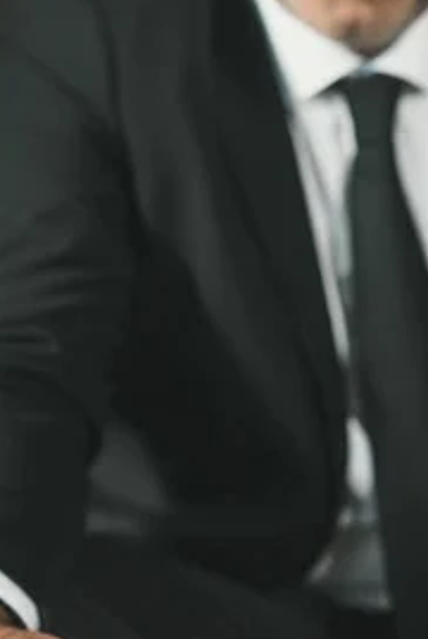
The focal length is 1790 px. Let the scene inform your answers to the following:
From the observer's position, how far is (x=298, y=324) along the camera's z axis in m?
1.45

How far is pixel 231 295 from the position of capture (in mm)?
1441

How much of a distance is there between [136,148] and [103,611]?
1.29 feet

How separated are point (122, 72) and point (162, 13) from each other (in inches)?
3.0

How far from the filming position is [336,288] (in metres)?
1.50

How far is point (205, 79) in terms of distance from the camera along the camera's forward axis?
4.84 ft

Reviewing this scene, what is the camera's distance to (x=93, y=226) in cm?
139

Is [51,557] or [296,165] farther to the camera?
[296,165]

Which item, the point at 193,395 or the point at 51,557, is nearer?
the point at 51,557

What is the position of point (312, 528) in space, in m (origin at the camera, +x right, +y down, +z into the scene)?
(0.08, 0.18, 1.50)

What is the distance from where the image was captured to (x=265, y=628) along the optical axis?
1388 millimetres

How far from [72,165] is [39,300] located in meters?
0.14

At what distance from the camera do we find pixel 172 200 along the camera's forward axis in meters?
1.45

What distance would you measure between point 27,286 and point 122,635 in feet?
0.91

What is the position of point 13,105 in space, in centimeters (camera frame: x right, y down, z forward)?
(-16, -17, 145)

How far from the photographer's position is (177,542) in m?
1.53

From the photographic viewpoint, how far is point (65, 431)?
126cm

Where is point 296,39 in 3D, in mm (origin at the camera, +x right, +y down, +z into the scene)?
(69, -233, 1513)

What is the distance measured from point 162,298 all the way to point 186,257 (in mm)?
44

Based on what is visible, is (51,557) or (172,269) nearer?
(51,557)

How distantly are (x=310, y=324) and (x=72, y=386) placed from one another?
23 centimetres
